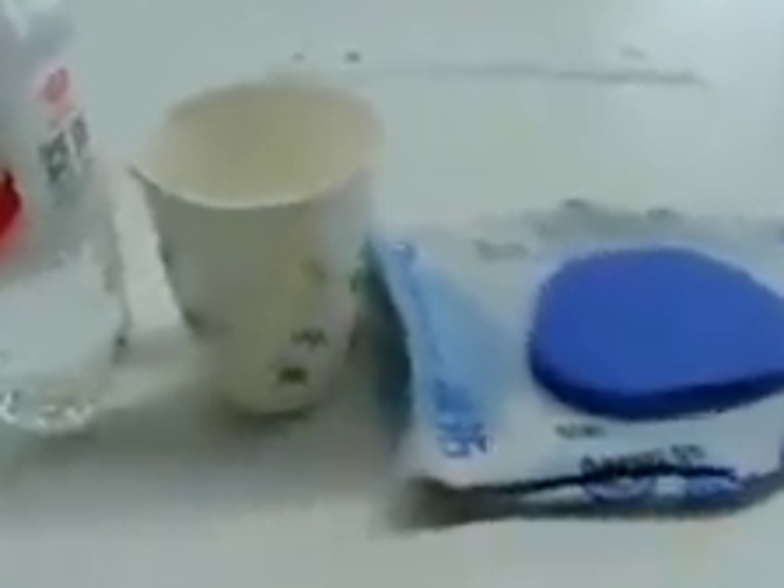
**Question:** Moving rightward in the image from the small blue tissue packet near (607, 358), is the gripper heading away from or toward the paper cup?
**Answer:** away from

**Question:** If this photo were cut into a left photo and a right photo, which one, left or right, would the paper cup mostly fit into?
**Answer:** left

